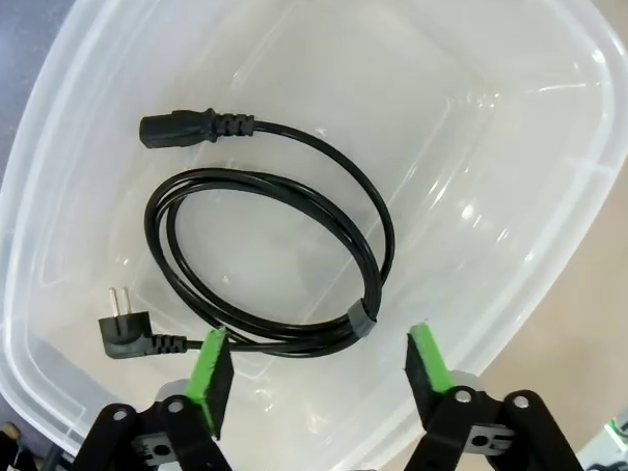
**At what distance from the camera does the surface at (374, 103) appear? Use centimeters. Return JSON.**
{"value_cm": 21}

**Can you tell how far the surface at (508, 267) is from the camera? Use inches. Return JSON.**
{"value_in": 6}

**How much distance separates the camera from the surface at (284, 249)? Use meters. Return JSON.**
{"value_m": 0.24}

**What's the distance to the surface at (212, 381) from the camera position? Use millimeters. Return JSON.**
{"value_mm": 112}

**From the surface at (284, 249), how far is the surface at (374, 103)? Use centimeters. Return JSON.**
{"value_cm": 10}

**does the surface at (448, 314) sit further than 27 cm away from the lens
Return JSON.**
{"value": false}

